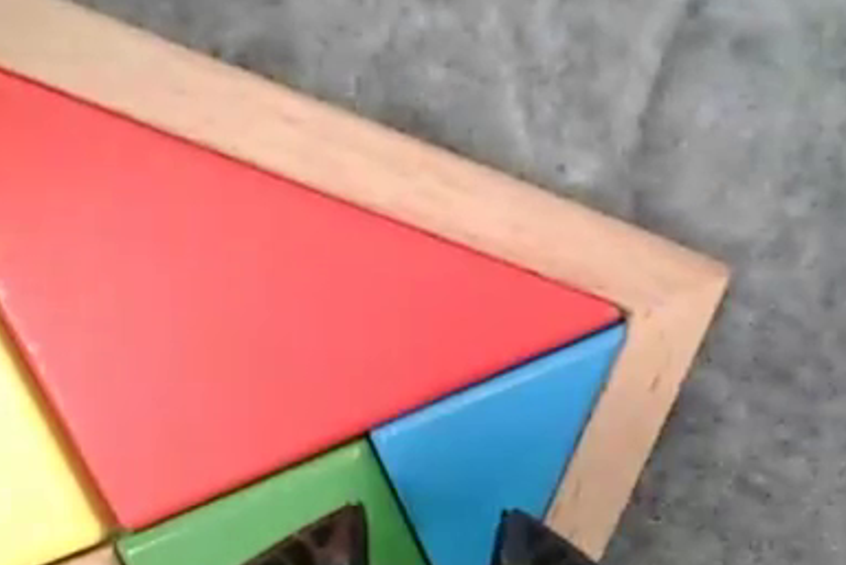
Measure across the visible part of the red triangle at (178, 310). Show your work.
Real size ≈ 4.9 cm
Edges: (105, 502), (235, 161)
Size in the image = √((235 - 105)² + (502 - 161)²) = 365 px
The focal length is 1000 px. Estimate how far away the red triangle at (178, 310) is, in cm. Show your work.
Distance = focal length × real size / size in the image = 1000 × 4.9 / 365 = 13.4 cm
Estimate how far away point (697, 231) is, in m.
0.134
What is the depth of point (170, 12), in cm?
12.7
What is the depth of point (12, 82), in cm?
12.4
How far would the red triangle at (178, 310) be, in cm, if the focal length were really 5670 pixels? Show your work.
Distance = focal length × real size / size in the image = 5670 × 4.9 / 365 = 76.1 cm
